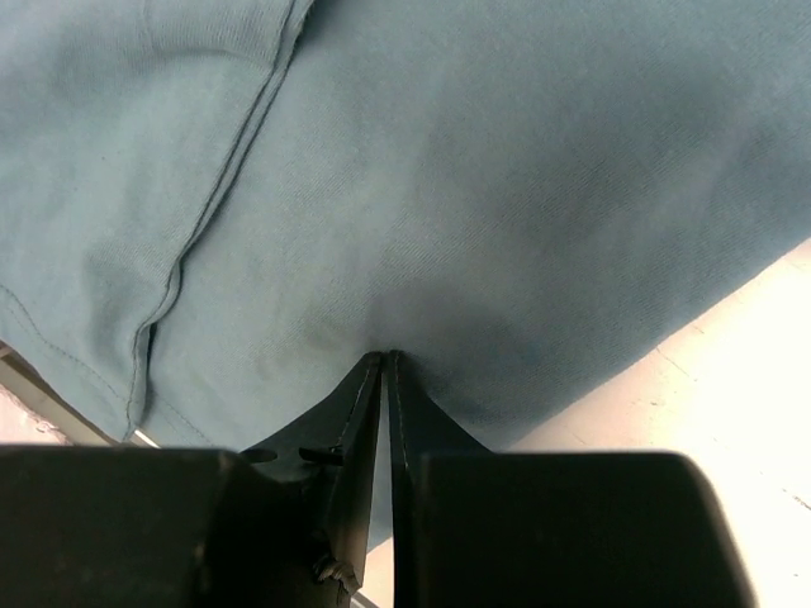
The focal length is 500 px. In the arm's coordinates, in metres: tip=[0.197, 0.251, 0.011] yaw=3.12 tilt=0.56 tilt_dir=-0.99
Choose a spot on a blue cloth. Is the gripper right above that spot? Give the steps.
Blue cloth: at (502, 190)
Where the gripper would land: (384, 366)
Error right in the image ≈ 0.030 m
Error up in the image ≈ 0.055 m
Image right, in the arm's axes = (cos(yaw), sin(yaw)) = (cos(3.12), sin(3.12)) = (-1.000, 0.022)
Image up, in the arm's axes = (-sin(yaw), cos(yaw)) = (-0.022, -1.000)
Move = error right × image right + error up × image up = 0.030 × (-1.000, 0.022) + 0.055 × (-0.022, -1.000) = (-0.031, -0.054) m
Goal = tip + move = (0.197, 0.251) + (-0.031, -0.054) = (0.166, 0.197) m
Length of the move = √((-0.031)² + (-0.054)²) = 0.062 m
Lined up (within 0.02 m)? 0.062 ≥ 0.02, so no
